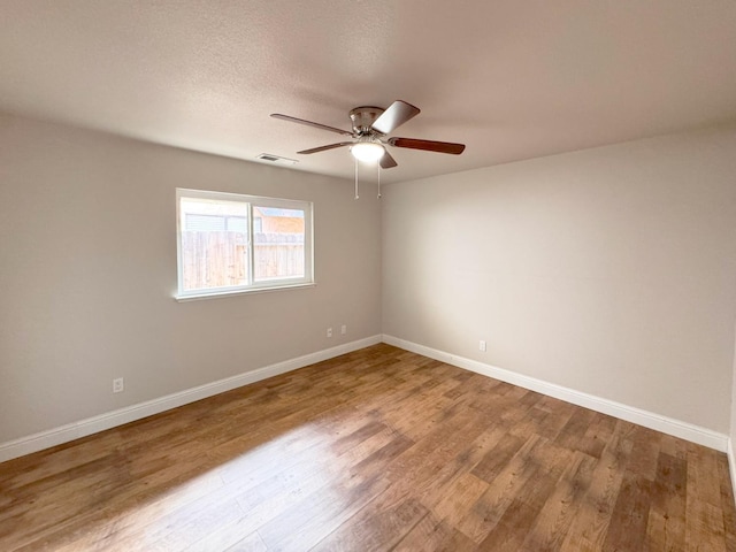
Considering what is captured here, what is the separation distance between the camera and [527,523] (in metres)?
1.75

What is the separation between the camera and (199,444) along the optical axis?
8.04ft

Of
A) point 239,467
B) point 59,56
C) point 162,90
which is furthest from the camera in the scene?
point 239,467

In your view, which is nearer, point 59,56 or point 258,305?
point 59,56

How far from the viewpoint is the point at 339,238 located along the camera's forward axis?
4.27 meters

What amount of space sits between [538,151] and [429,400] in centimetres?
256

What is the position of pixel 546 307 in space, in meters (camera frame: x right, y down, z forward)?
(1.79, 0.32, 3.22)

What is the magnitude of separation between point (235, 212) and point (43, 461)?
8.00 ft

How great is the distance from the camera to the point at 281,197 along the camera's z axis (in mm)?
3641

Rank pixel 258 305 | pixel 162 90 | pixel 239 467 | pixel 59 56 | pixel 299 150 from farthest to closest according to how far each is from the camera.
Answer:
pixel 258 305 > pixel 299 150 > pixel 239 467 > pixel 162 90 > pixel 59 56

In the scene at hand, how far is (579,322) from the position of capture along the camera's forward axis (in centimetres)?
301

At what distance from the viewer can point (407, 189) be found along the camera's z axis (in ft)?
14.5

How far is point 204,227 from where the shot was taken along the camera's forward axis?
126 inches

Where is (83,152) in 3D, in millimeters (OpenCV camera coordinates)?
(-2168, -942, 2447)

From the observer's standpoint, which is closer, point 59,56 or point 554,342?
point 59,56

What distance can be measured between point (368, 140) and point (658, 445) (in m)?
3.09

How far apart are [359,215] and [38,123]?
3130mm

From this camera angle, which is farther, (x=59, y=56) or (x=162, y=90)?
(x=162, y=90)

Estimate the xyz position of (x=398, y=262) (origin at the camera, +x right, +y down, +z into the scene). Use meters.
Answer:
(0.44, -0.19, 4.62)

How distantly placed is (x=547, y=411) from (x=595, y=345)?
74 centimetres

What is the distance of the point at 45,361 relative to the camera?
237 centimetres

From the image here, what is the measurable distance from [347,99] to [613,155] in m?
2.37

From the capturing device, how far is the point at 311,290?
402 centimetres
